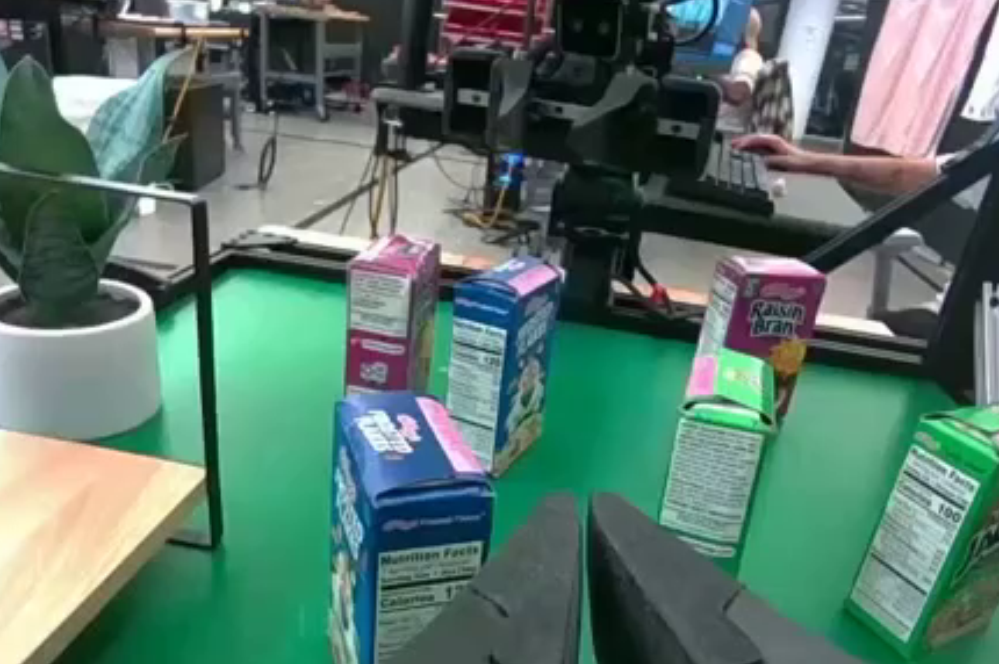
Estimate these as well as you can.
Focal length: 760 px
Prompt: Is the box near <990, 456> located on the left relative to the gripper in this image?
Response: no

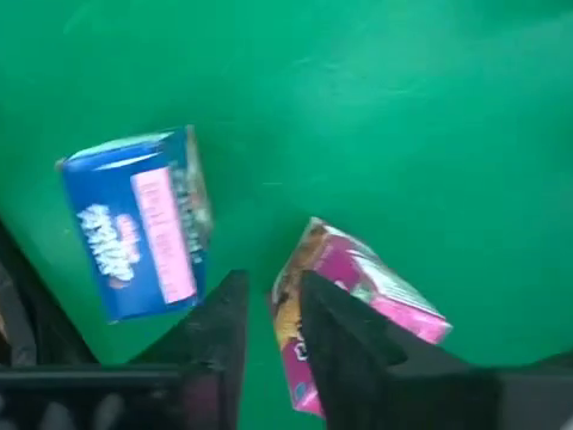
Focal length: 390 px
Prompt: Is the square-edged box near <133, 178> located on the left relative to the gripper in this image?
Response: yes

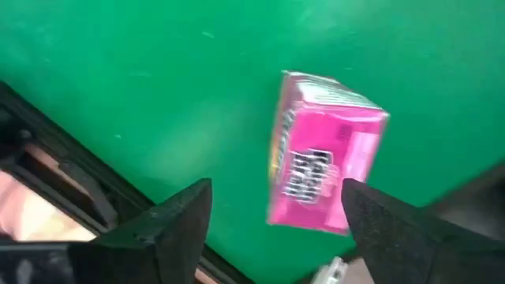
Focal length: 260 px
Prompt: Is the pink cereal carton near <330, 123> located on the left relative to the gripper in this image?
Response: no

